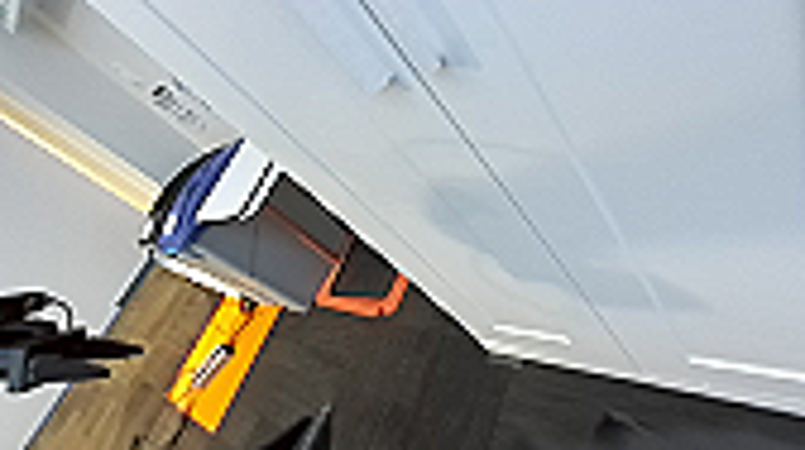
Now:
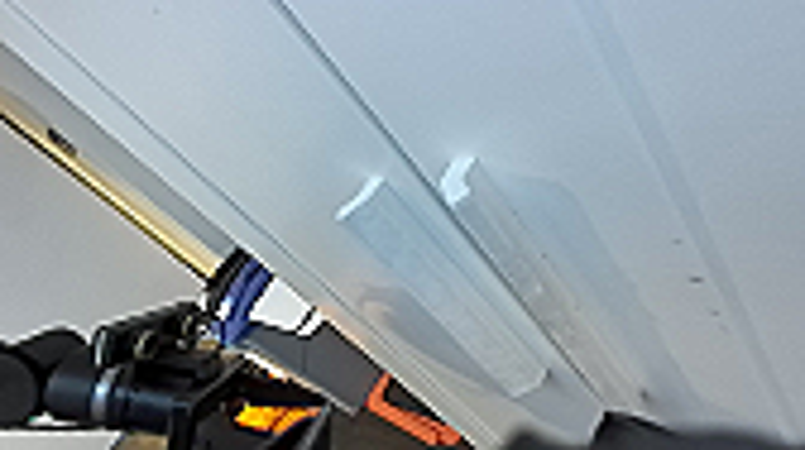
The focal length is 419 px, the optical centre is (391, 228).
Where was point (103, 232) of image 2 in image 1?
[32, 166]
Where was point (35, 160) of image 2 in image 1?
out of view
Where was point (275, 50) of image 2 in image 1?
out of view
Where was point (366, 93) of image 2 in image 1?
out of view
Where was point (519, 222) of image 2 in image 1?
out of view
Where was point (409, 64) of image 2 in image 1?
out of view
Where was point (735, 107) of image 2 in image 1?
out of view
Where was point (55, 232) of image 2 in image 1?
out of view
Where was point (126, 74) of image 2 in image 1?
out of view
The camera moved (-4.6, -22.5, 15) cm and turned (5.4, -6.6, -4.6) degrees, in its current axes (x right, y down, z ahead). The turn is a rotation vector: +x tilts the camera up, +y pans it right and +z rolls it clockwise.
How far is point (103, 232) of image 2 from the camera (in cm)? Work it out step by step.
In image 1: (32, 166)
Lens distortion: small
Corrected for the turn = (32, 166) rotated by (-5.4, 6.6, 4.6) degrees = (116, 185)
Shift in y = 185 − 232 = -47 px
Pixels from centre = 185 − 228 = -43 px
Depth = (focal length × move down − pixels from centre × move ahead) ÷ shift = (419 × (-22.5) − (-43) × 15) ÷ (-47) = (-9427.5 − (-645)) ÷ (-47) = -8782.5 ÷ (-47) = 186.9 cm
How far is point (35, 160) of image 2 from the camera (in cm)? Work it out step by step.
In image 1: out of view, so can't triangulate
Estimated depth ≈ 170.1 cm
